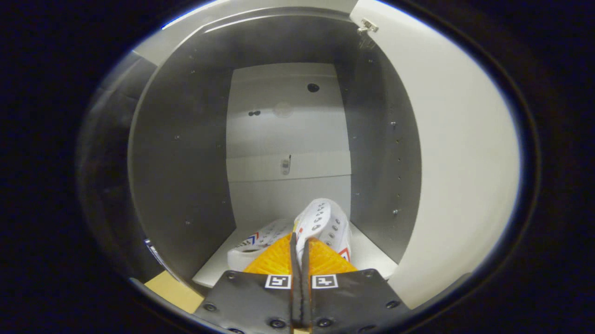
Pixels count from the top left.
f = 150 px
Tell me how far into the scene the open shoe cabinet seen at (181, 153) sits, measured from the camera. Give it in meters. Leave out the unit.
0.192
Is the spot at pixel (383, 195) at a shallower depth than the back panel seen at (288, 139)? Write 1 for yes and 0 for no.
1
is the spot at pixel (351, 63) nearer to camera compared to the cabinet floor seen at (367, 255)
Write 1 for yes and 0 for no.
0
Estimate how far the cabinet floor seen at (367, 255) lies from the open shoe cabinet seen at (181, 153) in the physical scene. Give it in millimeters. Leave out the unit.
383
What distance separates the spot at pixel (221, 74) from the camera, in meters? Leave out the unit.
0.293
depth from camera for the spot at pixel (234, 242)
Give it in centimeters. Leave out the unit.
29.5
